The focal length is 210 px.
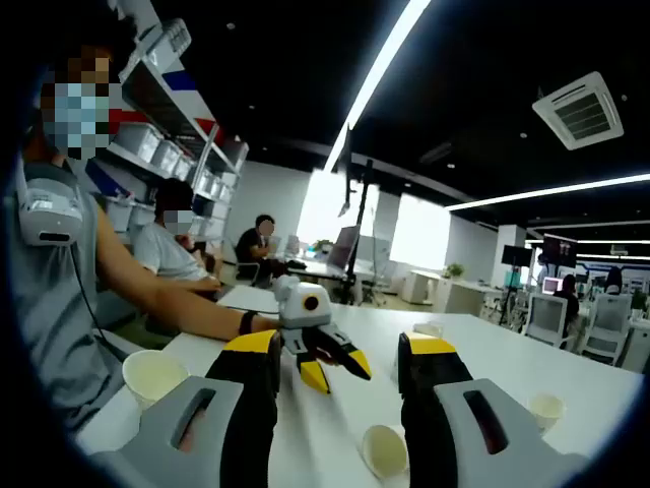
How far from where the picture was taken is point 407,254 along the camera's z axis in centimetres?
497.7

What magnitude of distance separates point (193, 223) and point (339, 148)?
101.17 inches

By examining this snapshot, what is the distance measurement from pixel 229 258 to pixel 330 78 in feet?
12.869

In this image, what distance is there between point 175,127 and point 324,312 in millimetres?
2355

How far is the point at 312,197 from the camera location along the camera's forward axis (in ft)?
15.290

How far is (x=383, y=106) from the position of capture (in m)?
2.444

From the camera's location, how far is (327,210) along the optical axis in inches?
183.13

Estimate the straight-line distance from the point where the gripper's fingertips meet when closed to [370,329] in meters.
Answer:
0.555

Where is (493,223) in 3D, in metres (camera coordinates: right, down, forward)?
(4.749, -0.443, 5.220)

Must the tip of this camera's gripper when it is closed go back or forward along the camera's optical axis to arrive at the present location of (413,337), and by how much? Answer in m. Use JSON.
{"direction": "back", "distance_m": 0.034}

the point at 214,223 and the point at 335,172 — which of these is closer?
the point at 214,223

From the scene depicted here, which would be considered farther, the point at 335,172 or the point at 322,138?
the point at 335,172

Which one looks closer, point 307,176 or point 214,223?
point 214,223

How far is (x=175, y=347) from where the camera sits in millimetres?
265

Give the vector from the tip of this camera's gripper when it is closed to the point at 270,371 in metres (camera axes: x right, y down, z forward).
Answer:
(-0.039, 0.003, -0.050)

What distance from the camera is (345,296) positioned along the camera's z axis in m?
1.058

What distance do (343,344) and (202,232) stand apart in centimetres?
306.8

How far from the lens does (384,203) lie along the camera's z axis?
16.525 ft

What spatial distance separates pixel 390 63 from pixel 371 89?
41.9 centimetres

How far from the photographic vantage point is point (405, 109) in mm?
2366

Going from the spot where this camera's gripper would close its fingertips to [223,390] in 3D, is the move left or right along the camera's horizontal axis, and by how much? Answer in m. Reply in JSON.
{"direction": "left", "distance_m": 0.050}

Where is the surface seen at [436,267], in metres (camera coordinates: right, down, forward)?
(2.571, 0.765, 5.043)

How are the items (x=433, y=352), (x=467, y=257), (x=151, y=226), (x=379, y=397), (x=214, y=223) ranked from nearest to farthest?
1. (x=433, y=352)
2. (x=379, y=397)
3. (x=151, y=226)
4. (x=214, y=223)
5. (x=467, y=257)

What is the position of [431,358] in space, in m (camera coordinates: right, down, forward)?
(0.040, 0.051, 0.074)

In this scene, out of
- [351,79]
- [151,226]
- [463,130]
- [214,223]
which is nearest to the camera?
[151,226]

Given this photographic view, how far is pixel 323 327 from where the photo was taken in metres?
0.310

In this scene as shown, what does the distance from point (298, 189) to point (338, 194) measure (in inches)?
35.87
